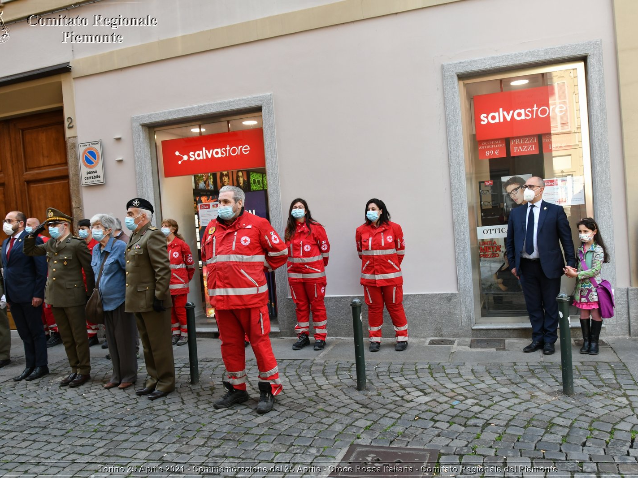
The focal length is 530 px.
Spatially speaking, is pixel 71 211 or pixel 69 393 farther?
pixel 71 211

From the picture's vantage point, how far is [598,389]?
478cm

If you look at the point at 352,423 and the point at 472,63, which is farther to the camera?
the point at 472,63

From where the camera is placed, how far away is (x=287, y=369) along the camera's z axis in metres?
6.18

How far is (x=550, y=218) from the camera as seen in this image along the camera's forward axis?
5.97m

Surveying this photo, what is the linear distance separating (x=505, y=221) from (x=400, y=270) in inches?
62.0

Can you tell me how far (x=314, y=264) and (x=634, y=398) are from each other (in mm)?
3817

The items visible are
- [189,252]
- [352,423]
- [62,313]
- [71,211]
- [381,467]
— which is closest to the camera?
[381,467]

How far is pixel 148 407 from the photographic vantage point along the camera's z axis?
526cm

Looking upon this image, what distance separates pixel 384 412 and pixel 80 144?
7038 millimetres

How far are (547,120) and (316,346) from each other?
4191 millimetres

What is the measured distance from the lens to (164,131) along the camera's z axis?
8.71 metres

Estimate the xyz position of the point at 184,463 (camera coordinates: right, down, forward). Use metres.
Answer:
(-1.00, 1.67, 3.94)

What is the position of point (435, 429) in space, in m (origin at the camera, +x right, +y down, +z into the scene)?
(0.93, 1.53, 4.20)

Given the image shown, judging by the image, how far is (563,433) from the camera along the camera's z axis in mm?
3947

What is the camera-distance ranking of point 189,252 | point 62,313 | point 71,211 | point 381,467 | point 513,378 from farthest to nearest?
point 71,211 → point 189,252 → point 62,313 → point 513,378 → point 381,467

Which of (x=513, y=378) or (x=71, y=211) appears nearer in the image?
(x=513, y=378)

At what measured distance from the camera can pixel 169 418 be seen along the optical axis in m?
4.89

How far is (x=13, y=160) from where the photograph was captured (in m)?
10.1

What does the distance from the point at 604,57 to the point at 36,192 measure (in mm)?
9548

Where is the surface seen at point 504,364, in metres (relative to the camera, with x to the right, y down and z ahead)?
(2.03, 1.37, 5.74)

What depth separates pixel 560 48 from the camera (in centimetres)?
641

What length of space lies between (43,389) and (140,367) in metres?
1.10
